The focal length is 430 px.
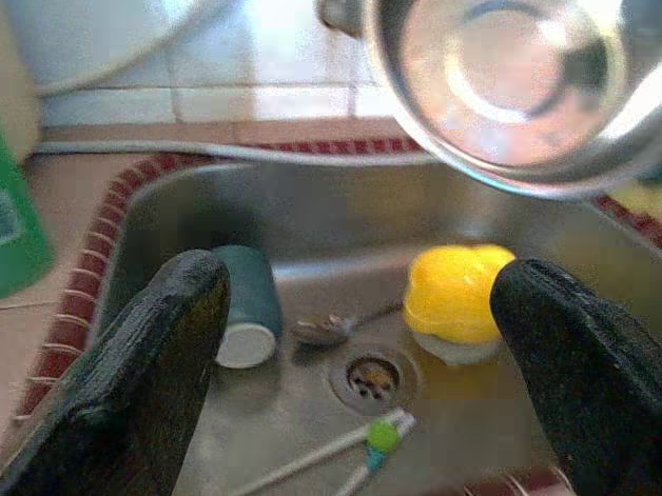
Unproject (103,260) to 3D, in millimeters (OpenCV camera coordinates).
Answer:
(-143, 8, 268)

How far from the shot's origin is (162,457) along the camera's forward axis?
69 mm

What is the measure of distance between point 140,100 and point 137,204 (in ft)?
0.48

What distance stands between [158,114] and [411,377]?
0.36 metres

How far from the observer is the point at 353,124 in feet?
1.53

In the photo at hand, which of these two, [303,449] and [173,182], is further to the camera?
[173,182]

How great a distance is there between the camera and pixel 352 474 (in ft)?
1.06

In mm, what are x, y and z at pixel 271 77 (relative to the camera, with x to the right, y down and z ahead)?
(-61, -177, 438)

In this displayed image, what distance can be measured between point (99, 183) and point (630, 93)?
349mm

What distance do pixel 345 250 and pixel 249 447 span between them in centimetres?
22.9

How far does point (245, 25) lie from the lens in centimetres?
40.4

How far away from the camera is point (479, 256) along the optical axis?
44.2 cm

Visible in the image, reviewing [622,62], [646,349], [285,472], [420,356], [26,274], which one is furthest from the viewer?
[420,356]

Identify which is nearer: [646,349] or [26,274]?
[646,349]

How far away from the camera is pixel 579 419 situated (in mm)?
72

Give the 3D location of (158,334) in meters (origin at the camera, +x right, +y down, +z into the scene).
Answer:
(-0.027, 0.014, 0.067)

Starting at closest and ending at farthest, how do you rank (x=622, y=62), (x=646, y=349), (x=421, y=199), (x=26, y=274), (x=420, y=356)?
(x=646, y=349), (x=622, y=62), (x=26, y=274), (x=420, y=356), (x=421, y=199)

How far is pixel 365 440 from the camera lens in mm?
344

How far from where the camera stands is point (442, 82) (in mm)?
199

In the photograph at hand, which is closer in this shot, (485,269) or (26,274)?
(26,274)

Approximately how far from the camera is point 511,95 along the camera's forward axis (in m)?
0.20

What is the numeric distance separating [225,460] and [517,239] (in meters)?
0.35

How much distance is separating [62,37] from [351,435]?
0.42 meters
